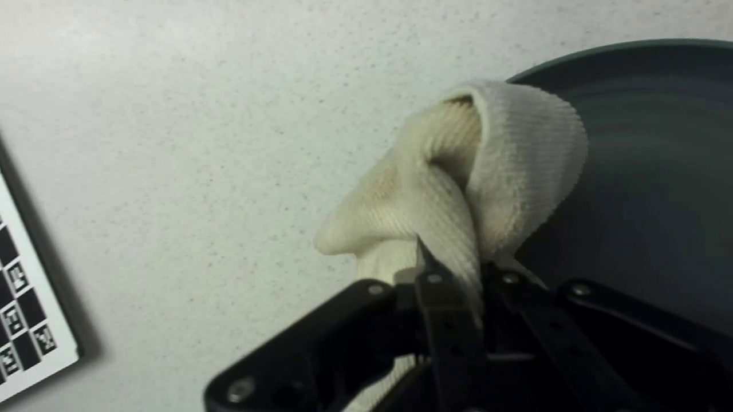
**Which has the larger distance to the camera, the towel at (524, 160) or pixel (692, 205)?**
Pixel (692, 205)

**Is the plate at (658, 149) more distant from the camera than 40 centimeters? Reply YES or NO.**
NO

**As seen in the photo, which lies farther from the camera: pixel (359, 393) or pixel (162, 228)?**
Pixel (162, 228)

